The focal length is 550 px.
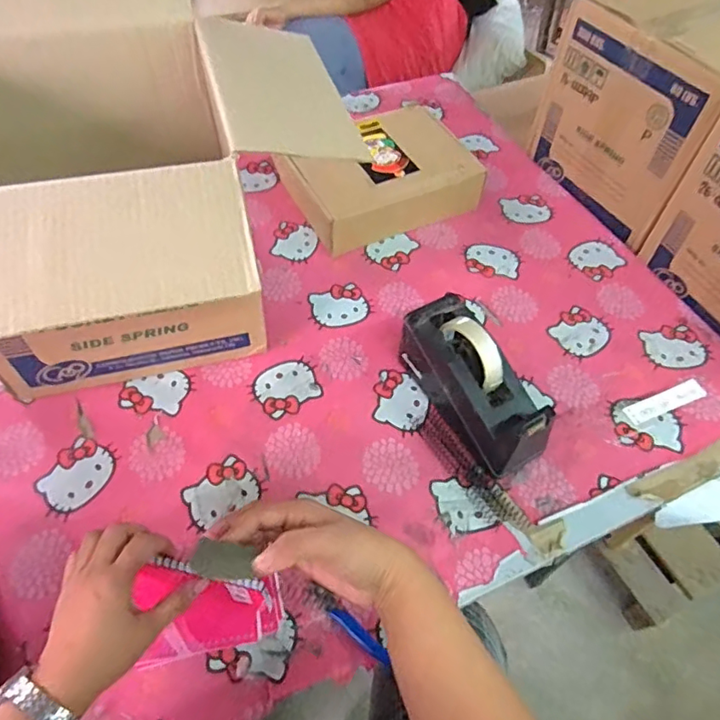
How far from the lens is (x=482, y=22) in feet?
5.147

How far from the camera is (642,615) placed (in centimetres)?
114.6

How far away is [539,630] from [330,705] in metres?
0.476

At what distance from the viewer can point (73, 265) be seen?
16.39 inches

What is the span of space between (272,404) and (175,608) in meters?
0.276

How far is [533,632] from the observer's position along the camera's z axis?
119.3 centimetres

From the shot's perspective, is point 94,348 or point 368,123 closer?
point 94,348

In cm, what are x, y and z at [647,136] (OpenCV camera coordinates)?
(39.7, -30.9, 75.4)

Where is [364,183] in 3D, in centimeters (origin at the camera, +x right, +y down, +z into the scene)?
(0.7, -26.1, 80.8)

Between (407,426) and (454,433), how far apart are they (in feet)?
0.188

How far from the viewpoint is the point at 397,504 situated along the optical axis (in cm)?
60.5

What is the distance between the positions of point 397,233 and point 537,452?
408mm

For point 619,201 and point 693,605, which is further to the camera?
point 693,605

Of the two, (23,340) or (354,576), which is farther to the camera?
(23,340)

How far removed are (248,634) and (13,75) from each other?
2.183ft

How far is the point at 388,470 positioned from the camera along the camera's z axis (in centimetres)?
62.9

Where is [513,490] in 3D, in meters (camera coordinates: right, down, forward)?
(0.173, 0.147, 0.615)

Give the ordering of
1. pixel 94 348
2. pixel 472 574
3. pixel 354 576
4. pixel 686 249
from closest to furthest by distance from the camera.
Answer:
1. pixel 354 576
2. pixel 472 574
3. pixel 94 348
4. pixel 686 249

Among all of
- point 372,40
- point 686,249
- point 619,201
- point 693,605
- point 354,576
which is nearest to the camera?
point 354,576

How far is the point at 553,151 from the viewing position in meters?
0.911

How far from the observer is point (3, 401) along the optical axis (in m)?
0.665

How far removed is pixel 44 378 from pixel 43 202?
0.888 feet

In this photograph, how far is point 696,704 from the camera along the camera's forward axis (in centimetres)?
111.5
